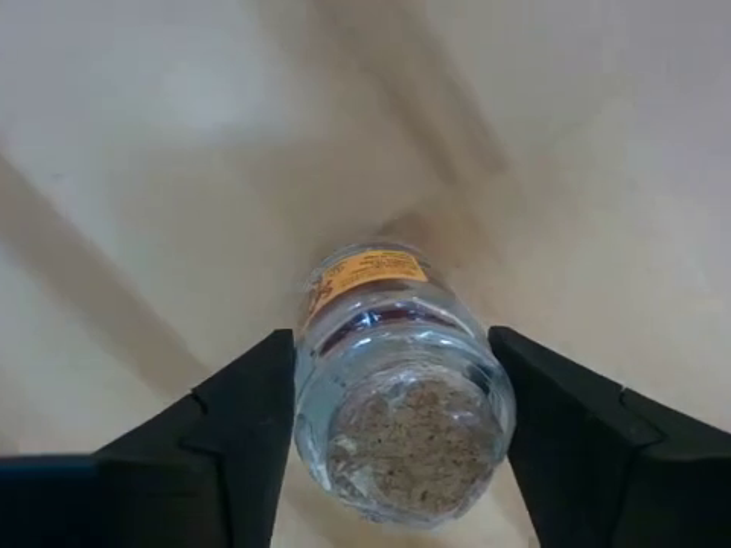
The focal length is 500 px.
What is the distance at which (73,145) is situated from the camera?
115 millimetres

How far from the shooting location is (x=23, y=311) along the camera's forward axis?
12.8 cm

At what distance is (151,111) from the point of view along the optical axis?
114 millimetres

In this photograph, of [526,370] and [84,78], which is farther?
[84,78]

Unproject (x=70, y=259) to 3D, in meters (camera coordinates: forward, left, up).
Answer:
(0.124, 0.075, 0.004)

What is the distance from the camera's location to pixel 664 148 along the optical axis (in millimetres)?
126

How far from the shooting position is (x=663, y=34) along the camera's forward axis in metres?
0.116

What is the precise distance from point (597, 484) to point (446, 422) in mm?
22

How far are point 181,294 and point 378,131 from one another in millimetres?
66

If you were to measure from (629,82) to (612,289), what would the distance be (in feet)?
0.177

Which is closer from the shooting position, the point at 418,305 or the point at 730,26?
the point at 418,305

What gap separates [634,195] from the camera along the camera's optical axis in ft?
0.424

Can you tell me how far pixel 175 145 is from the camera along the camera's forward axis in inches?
4.60

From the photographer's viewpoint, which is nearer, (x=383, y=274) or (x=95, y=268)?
(x=383, y=274)

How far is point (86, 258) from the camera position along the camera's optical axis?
0.408 ft

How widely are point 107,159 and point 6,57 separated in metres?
0.029

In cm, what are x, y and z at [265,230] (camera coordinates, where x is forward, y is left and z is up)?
(12.6, 2.5, 1.1)

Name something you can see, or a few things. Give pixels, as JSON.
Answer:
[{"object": "small clear jar", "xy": [395, 387]}]
